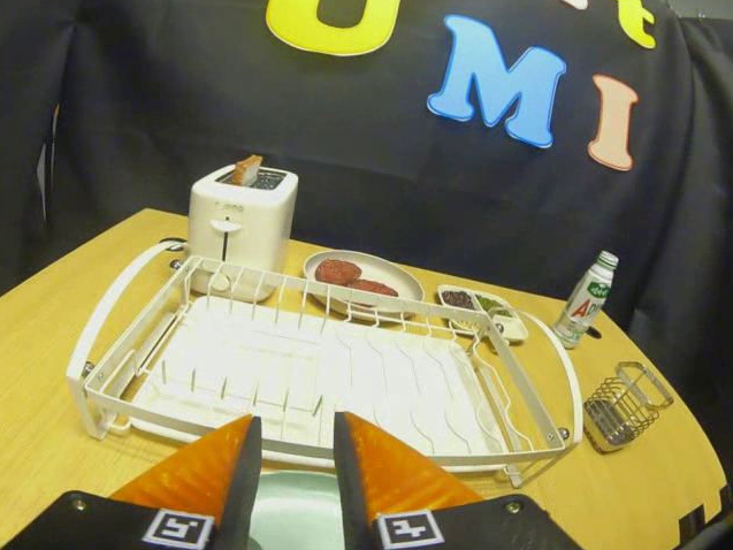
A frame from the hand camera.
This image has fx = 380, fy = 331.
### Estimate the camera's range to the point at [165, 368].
Somewhere near 31.8 cm.

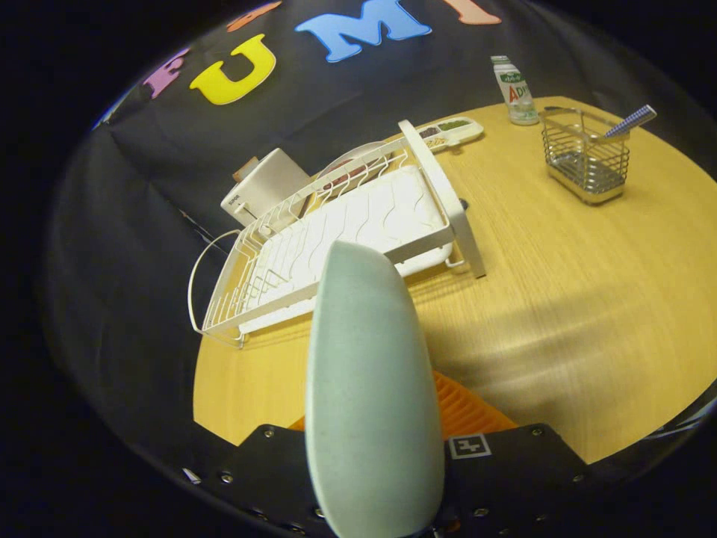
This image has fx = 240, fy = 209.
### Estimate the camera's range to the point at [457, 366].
Somewhere near 16.7 cm.

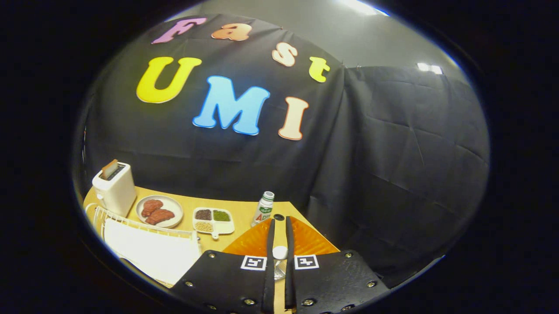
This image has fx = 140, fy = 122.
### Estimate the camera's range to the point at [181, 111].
Somewhere near 50.7 cm.

